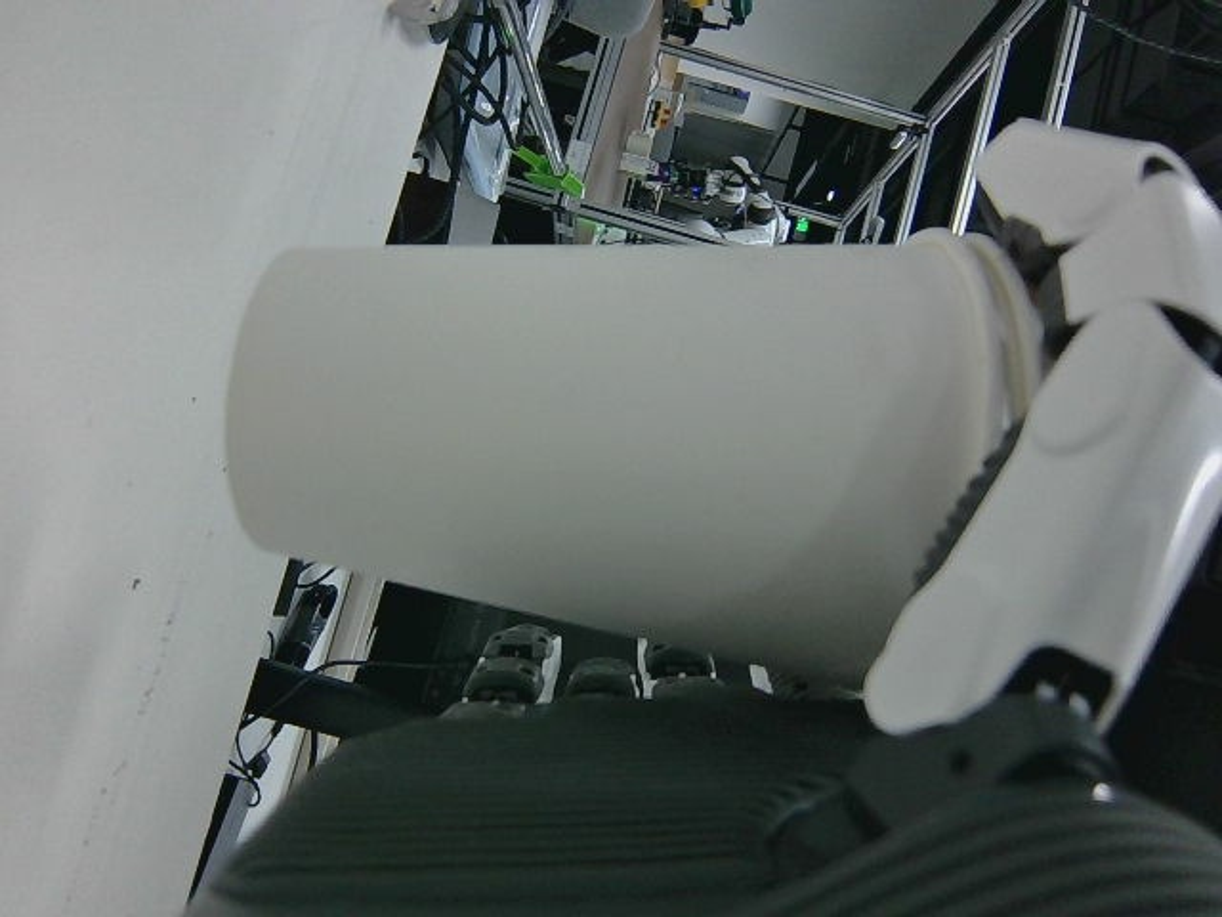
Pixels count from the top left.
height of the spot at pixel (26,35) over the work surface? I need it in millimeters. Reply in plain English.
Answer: Its height is 0 mm.
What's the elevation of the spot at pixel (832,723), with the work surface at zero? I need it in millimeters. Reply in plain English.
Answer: It's 179 mm up.
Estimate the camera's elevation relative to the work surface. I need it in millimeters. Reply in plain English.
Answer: The camera is at 149 mm.
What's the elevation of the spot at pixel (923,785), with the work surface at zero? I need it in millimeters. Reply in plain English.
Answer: Its height is 181 mm.
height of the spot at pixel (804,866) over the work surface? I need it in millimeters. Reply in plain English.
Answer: Its height is 173 mm.
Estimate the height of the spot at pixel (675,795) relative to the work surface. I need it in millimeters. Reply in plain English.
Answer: Its height is 163 mm.
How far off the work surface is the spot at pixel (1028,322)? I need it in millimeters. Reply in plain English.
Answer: It's 191 mm up.
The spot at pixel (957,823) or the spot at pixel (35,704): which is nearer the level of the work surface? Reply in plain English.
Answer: It's the spot at pixel (35,704).
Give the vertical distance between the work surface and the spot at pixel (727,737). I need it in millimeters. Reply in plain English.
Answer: It's 168 mm up.
